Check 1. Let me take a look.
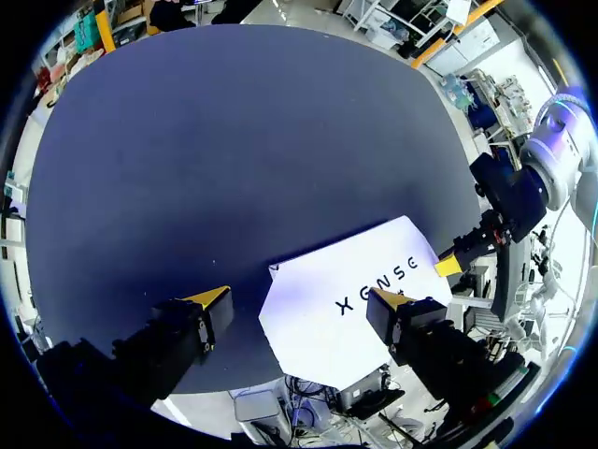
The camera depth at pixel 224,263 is 207 mm.
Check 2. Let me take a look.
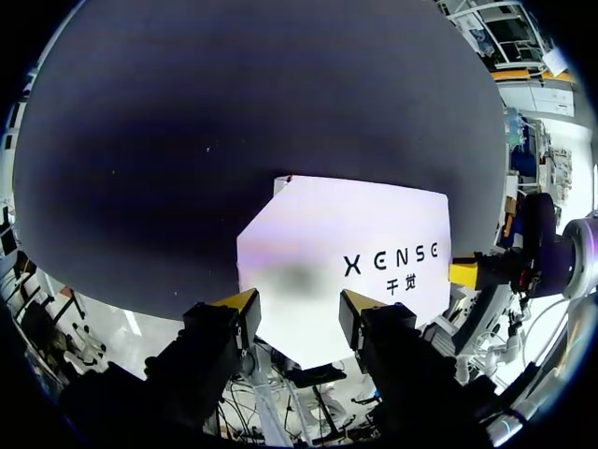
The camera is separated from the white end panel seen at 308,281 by 134 mm.
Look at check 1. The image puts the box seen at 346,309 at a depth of 200 mm.
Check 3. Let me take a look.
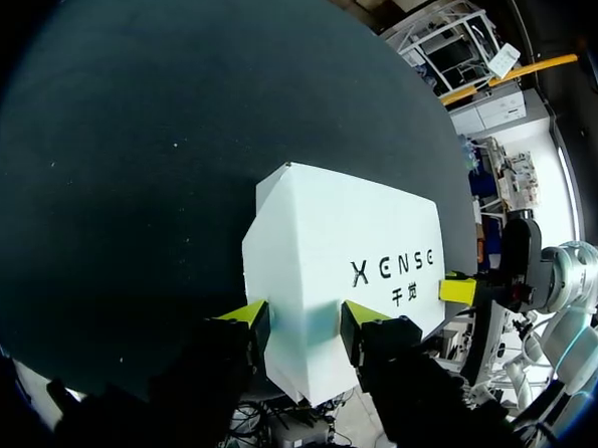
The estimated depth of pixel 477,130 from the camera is 2817 mm.
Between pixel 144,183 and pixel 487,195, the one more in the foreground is pixel 144,183.
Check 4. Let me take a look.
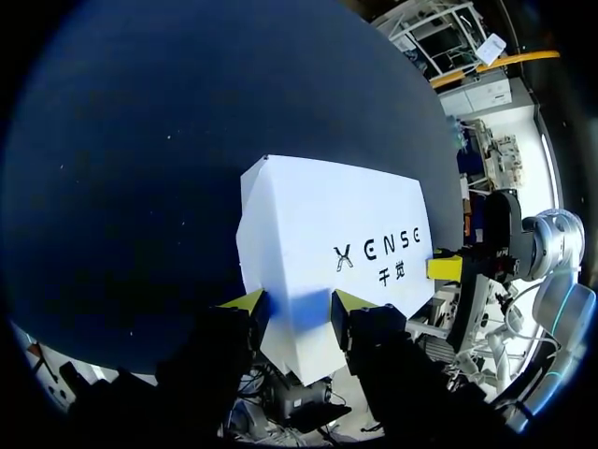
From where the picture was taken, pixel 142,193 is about 98 mm away.
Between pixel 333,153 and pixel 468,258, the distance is 173 mm.
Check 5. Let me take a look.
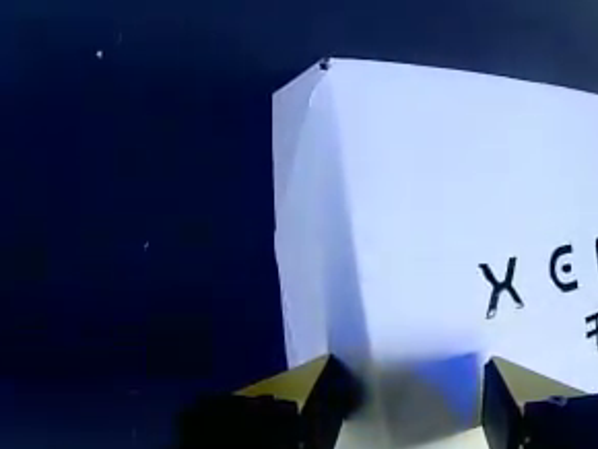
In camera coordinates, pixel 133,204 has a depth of 133 mm.
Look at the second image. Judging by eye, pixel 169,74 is 113 mm from the camera.
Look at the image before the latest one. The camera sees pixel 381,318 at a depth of 67 mm.
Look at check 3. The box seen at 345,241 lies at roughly 110 mm from the camera.
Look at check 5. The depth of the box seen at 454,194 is 101 mm.
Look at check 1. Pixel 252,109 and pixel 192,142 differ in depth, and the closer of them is pixel 192,142.
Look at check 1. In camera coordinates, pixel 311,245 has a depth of 242 mm.
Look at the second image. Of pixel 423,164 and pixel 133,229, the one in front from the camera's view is pixel 133,229.
